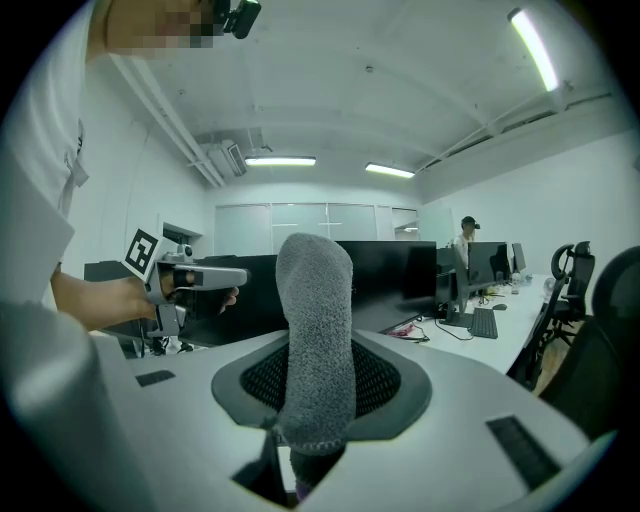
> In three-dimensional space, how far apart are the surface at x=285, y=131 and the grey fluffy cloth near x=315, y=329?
Close to 341.8 centimeters.
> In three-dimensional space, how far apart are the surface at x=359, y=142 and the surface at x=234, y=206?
Close to 298.8 centimeters.
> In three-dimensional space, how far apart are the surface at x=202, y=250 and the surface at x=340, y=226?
Close to 297.2 centimeters.
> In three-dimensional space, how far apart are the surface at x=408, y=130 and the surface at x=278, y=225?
Close to 330.8 centimeters.
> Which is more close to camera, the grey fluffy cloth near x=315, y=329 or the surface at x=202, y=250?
Closer: the grey fluffy cloth near x=315, y=329
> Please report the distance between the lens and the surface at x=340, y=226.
Somewhere near 326.4 centimeters.
